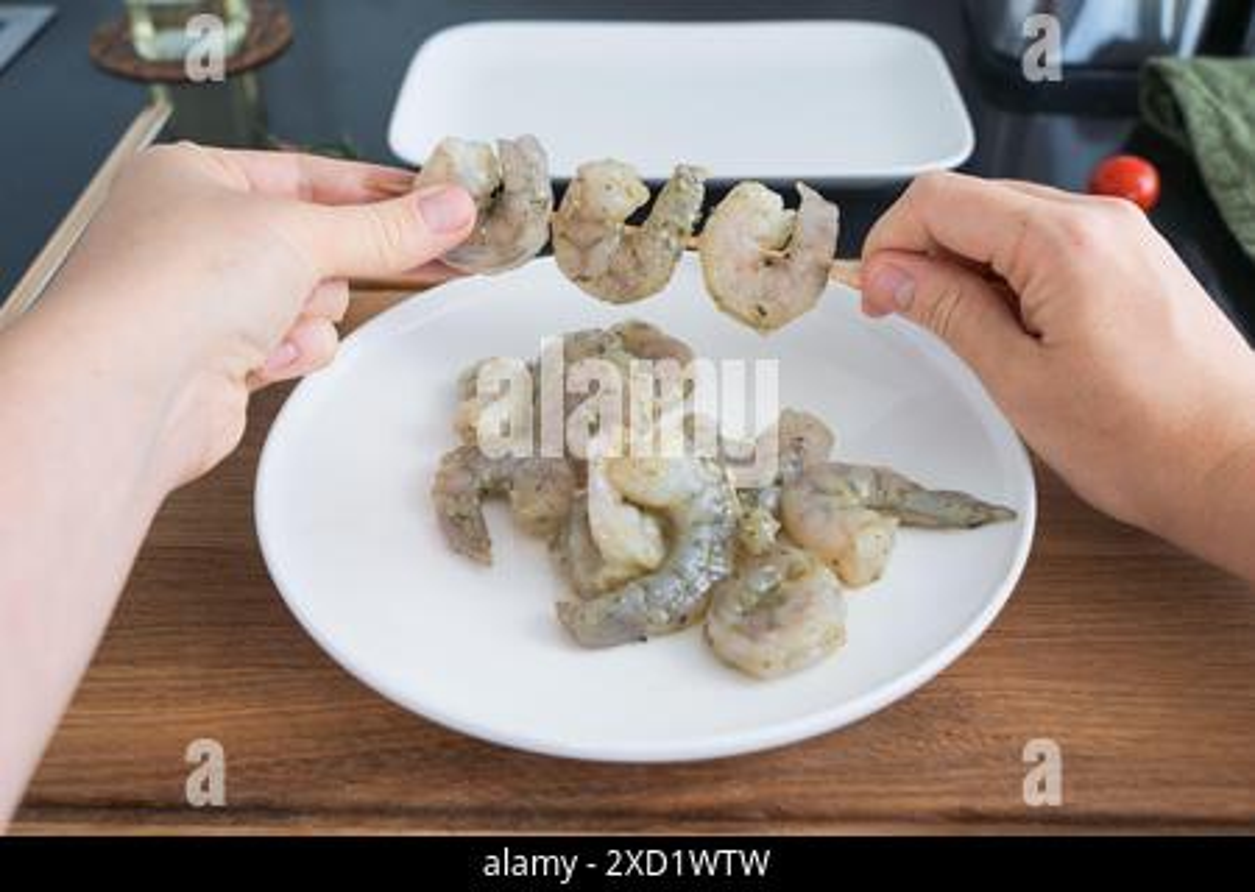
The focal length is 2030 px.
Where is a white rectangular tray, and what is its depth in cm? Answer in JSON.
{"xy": [695, 96], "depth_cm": 107.8}
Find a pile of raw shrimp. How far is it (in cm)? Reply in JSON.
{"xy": [690, 522], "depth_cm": 68.3}
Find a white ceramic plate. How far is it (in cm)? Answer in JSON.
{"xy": [508, 617], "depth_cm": 67.9}
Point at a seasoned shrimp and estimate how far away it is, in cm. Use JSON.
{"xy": [871, 514], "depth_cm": 69.0}
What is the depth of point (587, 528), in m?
0.692
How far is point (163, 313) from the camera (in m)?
0.645
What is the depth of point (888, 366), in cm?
77.5
